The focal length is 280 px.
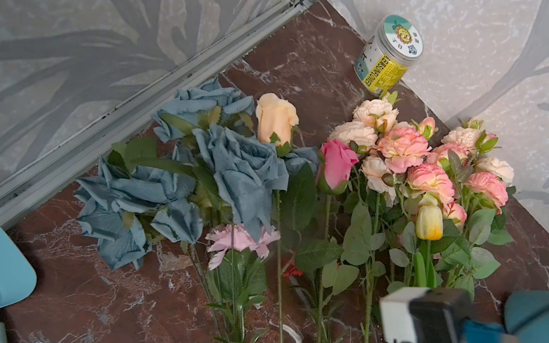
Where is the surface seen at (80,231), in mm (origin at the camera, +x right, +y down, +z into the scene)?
(-197, 59, 306)

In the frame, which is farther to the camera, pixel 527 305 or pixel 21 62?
pixel 527 305

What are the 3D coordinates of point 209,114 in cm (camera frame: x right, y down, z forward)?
(-6.0, -5.0, 28.4)

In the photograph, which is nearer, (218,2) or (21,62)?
(21,62)

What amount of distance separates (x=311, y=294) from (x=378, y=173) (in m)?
0.176

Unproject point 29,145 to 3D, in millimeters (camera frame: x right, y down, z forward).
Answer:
(-270, -24, 347)

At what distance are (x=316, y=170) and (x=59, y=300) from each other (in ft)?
0.926

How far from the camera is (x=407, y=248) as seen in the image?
0.345 meters

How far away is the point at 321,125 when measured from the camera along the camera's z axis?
44.7 cm

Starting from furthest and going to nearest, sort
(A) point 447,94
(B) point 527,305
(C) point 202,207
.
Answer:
1. (A) point 447,94
2. (B) point 527,305
3. (C) point 202,207

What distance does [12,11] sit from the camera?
0.836 ft

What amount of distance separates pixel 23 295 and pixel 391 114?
455 millimetres

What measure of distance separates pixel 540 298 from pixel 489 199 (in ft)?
0.540

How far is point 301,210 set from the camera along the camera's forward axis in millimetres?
304

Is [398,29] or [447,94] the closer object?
[398,29]

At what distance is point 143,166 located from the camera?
260 millimetres

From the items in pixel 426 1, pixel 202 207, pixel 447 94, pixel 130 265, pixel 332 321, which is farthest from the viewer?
pixel 447 94

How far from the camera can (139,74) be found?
0.414m

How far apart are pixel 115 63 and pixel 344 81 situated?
33.7 cm

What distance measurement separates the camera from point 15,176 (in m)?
0.353

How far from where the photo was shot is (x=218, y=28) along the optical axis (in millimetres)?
486

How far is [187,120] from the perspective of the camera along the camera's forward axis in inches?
10.99

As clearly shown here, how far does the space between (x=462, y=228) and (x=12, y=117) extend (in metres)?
0.562
